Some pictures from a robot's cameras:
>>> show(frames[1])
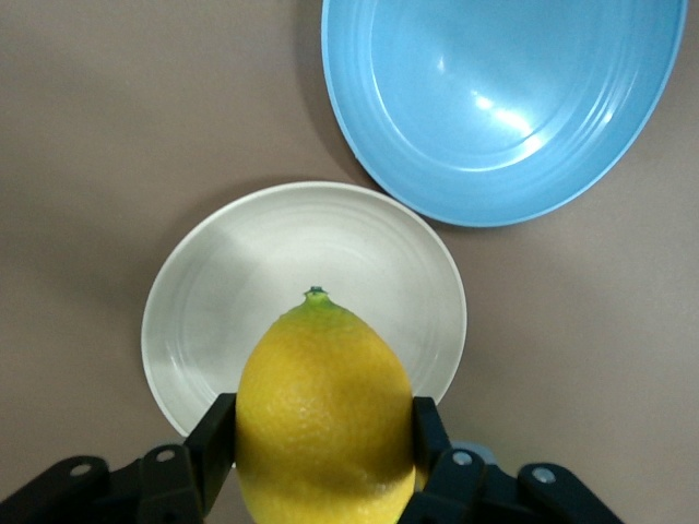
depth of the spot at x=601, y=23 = 248 millimeters
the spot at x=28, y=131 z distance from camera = 220 millimeters
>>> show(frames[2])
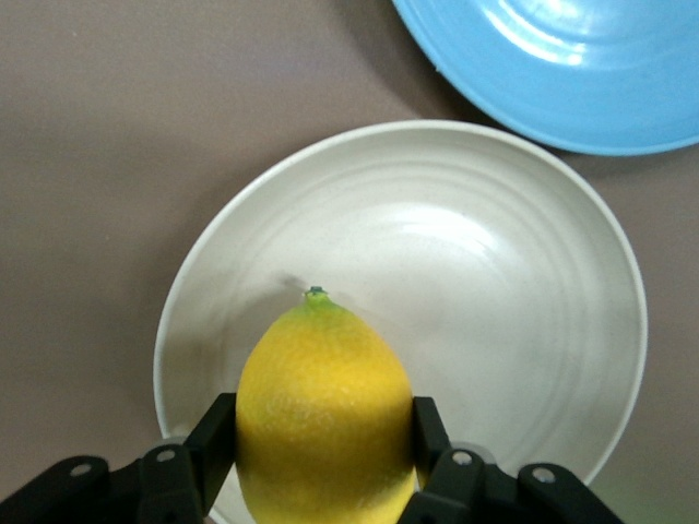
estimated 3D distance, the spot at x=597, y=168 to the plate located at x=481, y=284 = 70 millimeters
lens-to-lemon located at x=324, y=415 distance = 123 millimeters
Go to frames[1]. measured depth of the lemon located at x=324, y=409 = 124 millimeters
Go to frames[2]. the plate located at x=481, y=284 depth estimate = 185 millimeters
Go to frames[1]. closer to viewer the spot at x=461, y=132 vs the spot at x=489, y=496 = the spot at x=489, y=496
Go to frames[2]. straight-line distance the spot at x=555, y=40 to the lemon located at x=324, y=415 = 161 millimeters
